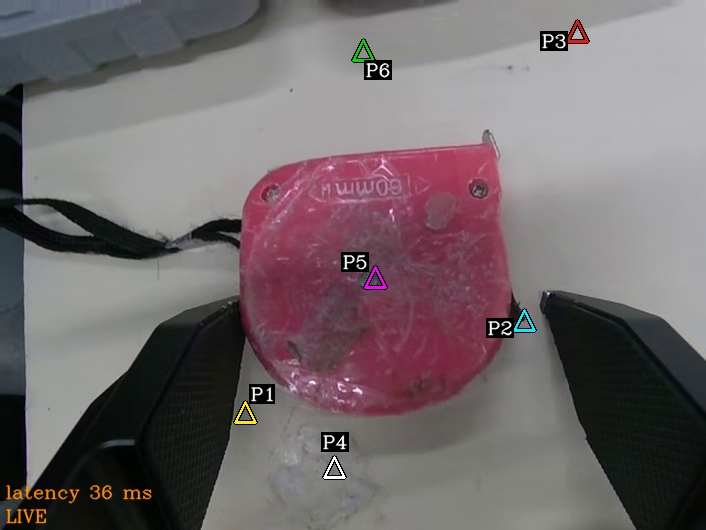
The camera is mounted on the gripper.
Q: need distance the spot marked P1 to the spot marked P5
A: ~45 mm
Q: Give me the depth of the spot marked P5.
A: ~89 mm
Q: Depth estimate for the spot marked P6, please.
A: ~119 mm
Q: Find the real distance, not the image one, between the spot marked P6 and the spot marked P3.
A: ~59 mm
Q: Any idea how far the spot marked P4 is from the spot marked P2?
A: ~55 mm
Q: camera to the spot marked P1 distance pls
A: ~101 mm
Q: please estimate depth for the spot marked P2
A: ~101 mm
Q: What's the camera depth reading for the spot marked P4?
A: ~98 mm
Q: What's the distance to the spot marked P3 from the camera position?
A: ~118 mm
